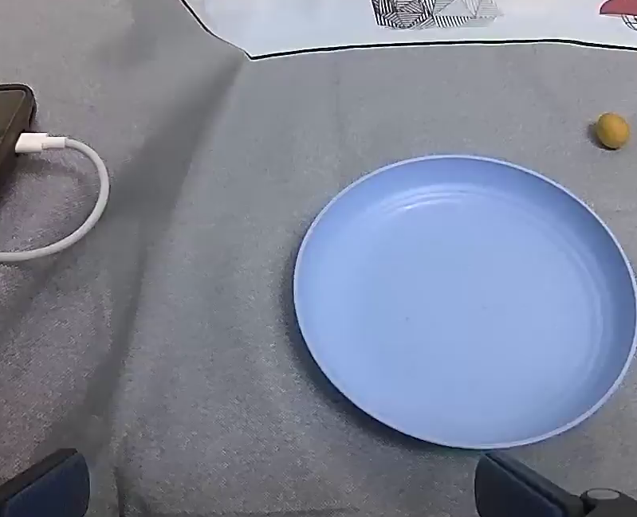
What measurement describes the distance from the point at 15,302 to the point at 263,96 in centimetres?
31.1

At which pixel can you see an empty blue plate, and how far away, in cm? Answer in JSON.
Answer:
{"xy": [465, 303], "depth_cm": 33.7}

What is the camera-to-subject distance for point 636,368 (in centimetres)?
30.1

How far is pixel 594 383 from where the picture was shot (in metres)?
0.289

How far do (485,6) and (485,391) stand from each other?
1.331 feet

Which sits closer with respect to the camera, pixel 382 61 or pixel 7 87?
pixel 7 87

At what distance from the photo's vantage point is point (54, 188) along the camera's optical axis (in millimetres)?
243

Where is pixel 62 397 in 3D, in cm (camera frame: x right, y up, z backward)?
(-10.6, -5.7, -22.6)

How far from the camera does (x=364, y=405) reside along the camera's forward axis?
0.280 metres

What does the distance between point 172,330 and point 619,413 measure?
259mm

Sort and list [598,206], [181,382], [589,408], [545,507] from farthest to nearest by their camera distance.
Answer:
[598,206], [181,382], [589,408], [545,507]

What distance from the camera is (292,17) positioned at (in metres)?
0.547

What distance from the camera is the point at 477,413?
295mm

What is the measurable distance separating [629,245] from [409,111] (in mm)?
198

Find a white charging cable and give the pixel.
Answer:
(21, 256)

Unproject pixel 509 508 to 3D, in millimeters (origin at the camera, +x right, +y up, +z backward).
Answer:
(42, -53, -114)

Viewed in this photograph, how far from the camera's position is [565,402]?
289mm

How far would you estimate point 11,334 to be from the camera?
8.45 inches

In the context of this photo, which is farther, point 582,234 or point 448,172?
point 448,172
